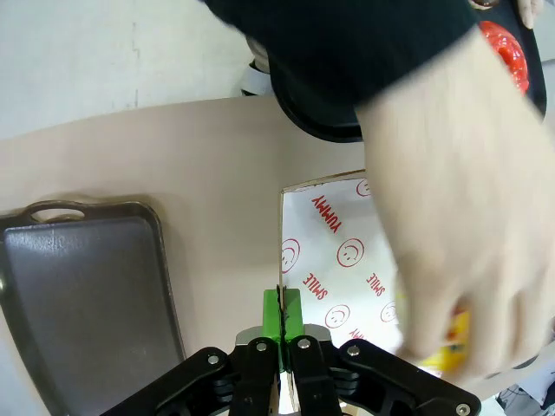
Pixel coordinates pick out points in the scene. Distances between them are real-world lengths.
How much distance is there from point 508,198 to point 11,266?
0.529 m

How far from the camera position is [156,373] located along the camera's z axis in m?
0.375

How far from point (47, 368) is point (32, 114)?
3.919ft

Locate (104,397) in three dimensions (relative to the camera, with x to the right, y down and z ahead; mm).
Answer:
(-267, 288, 374)

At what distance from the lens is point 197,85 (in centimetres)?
112.1

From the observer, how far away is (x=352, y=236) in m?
0.160

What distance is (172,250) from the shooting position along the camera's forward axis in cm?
35.6

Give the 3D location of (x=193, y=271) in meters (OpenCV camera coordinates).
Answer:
(-0.099, 0.071, 0.362)

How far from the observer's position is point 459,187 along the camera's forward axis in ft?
0.318

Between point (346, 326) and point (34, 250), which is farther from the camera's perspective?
point (34, 250)

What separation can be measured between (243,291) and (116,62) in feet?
3.823

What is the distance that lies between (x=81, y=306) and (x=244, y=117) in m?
0.324

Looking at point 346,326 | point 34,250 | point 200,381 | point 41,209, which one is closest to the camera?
point 200,381

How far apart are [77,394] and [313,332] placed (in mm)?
485

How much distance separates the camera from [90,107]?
108.3cm

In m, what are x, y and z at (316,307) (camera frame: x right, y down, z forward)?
(0.022, 0.053, 0.168)

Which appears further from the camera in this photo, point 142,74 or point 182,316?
point 142,74

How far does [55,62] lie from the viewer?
101.5 cm

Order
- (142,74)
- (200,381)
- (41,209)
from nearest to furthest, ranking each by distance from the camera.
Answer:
(200,381)
(41,209)
(142,74)

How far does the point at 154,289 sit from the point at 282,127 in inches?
9.71

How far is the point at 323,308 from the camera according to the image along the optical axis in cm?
16.9

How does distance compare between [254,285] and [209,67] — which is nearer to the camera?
[254,285]

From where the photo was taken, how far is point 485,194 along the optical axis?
0.095 m
